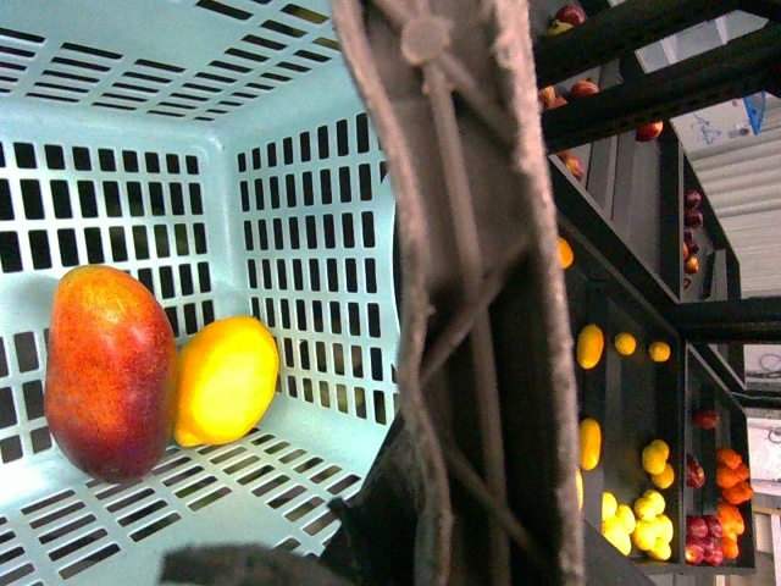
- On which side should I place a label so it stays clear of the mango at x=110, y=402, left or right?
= right
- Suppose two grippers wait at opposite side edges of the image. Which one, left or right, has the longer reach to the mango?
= right
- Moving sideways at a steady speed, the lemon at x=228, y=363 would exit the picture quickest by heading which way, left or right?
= left
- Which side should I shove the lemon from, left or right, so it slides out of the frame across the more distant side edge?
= left
